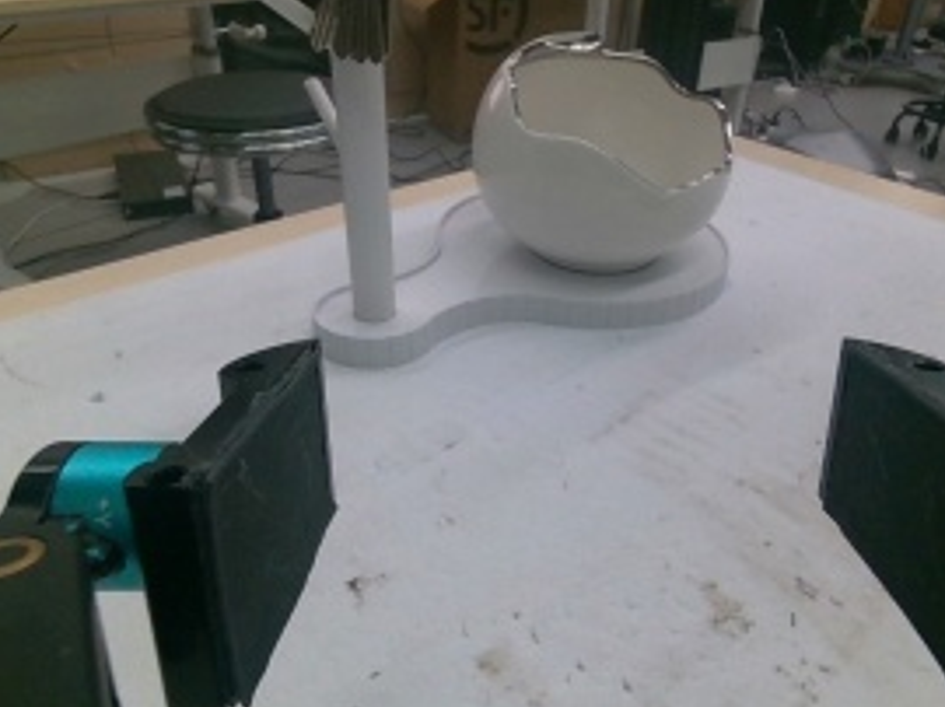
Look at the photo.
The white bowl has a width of 0.120 meters.
